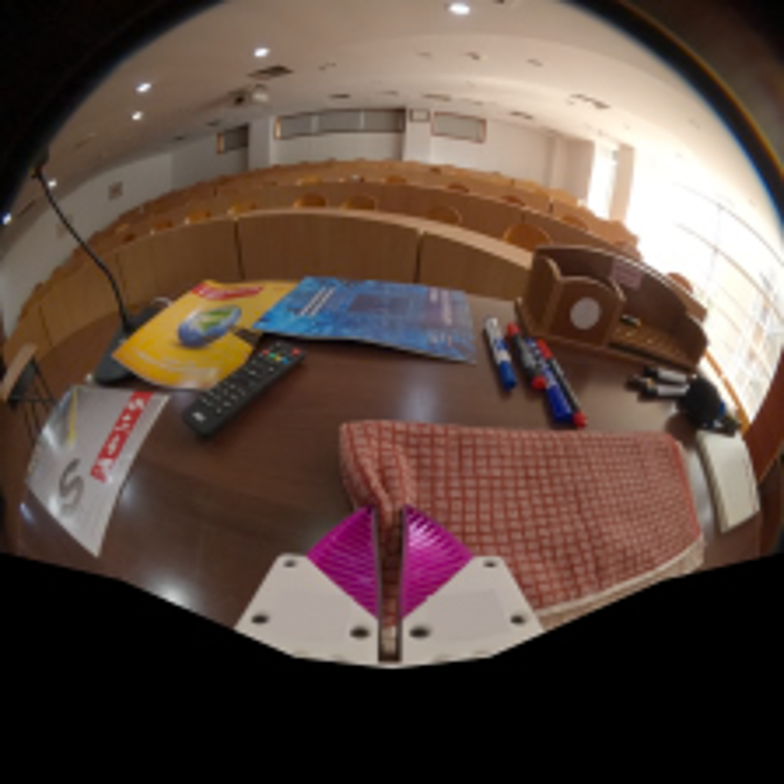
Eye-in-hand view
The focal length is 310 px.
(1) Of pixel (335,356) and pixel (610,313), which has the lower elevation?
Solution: pixel (335,356)
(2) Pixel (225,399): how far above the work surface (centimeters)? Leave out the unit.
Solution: 1.8
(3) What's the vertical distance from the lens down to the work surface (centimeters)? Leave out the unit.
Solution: 21.1
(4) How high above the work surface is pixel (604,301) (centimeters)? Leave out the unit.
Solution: 9.0
